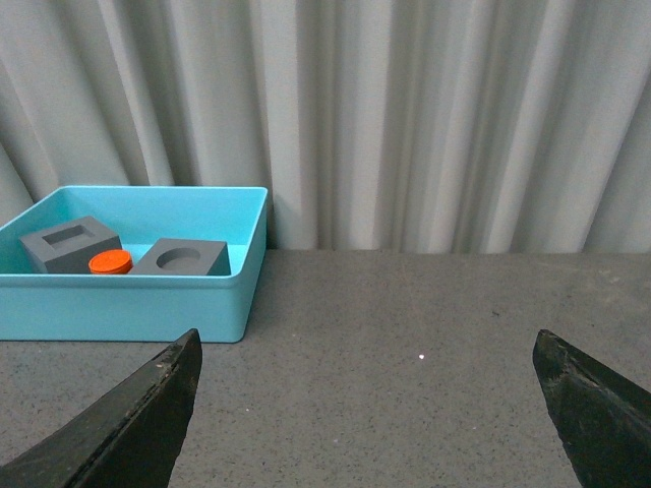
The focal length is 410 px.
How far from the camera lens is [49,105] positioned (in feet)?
1.771

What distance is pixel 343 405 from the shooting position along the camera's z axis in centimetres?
39.9

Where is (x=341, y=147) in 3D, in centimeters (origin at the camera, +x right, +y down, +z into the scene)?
(2.2, -15.2, 60.9)

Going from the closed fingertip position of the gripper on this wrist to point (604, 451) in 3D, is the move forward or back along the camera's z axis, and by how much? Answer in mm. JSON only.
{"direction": "back", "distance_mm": 23}

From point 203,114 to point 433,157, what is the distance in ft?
1.103

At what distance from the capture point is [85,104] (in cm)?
55.1

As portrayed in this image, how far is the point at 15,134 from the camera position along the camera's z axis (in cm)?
58.2

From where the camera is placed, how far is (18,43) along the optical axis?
0.495 meters

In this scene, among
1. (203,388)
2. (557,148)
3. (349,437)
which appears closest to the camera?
(349,437)

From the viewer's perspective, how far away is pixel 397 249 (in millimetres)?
705

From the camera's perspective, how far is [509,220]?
63.2cm

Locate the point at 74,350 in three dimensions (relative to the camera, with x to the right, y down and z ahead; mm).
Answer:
(-289, 117, 461)

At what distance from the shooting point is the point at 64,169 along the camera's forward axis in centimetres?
59.8

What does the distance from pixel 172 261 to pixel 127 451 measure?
1.491 feet

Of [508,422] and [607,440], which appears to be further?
[508,422]

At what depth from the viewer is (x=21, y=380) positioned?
42.3 cm

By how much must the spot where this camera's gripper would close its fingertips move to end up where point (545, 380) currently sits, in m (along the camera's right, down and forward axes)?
(0.044, 0.009, -0.006)

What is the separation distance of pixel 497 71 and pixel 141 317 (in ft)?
1.818

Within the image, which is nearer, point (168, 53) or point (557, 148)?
point (168, 53)

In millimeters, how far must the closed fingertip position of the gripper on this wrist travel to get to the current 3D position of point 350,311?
426

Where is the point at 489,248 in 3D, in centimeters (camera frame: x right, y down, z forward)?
(26.7, -0.1, 66.1)

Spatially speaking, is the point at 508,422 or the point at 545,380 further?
the point at 508,422

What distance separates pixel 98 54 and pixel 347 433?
1.869ft

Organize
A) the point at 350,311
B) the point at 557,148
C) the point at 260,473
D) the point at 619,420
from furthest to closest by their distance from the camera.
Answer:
1. the point at 557,148
2. the point at 350,311
3. the point at 260,473
4. the point at 619,420

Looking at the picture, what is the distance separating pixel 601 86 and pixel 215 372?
616mm

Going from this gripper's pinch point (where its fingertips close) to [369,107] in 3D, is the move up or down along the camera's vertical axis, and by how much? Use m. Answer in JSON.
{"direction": "up", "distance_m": 0.215}
